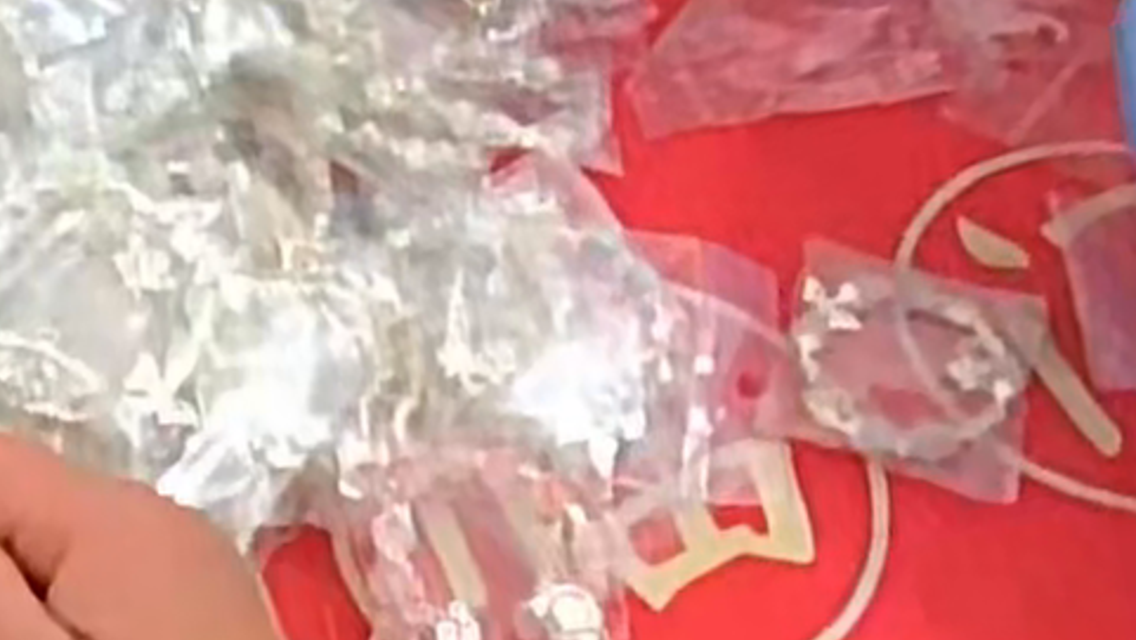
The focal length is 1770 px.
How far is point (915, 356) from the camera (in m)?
0.472
